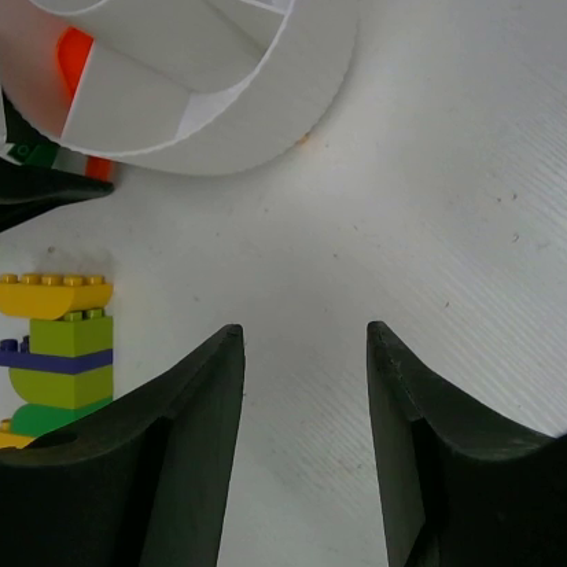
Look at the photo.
<question>is the small green brick at <69, 337> over 43mm wide</question>
<answer>no</answer>
<question>I want to know how far the lime brick at <39, 387> is from the camera.</question>
<answer>~301mm</answer>
<question>How far does the camera sit from the small green brick at <69, 337>?</question>
<answer>~294mm</answer>
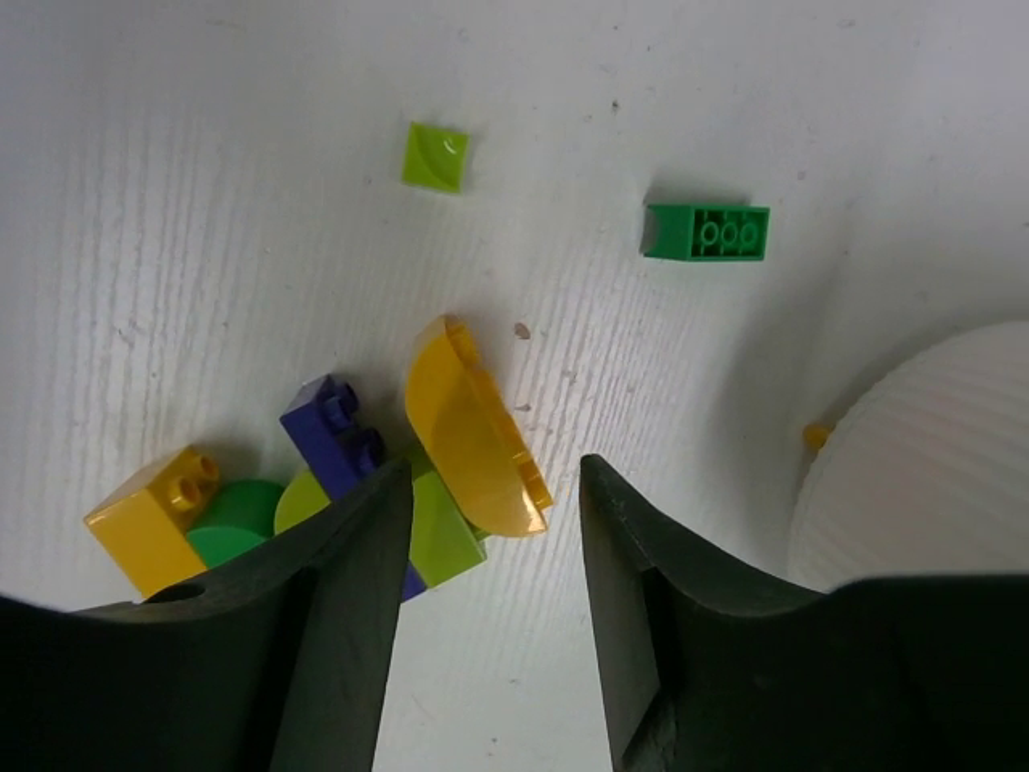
<question>I want to know how far the small green brick at <434, 161> is from the camera.</question>
<answer>~171mm</answer>
<question>How far does the camera sit from the yellow brick at <140, 521>?</question>
<answer>~165mm</answer>
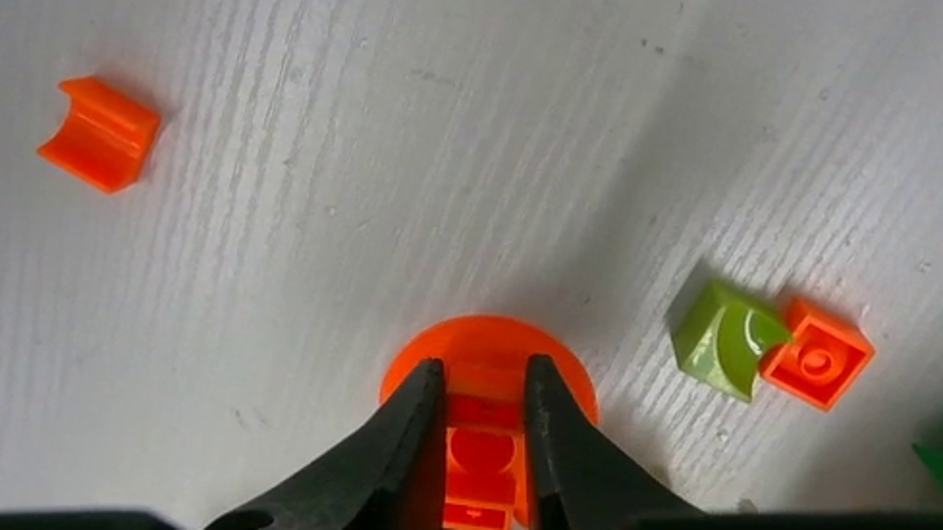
<question>I want to know how far the small green brick at <731, 328> is from the camera.</question>
<answer>~142mm</answer>
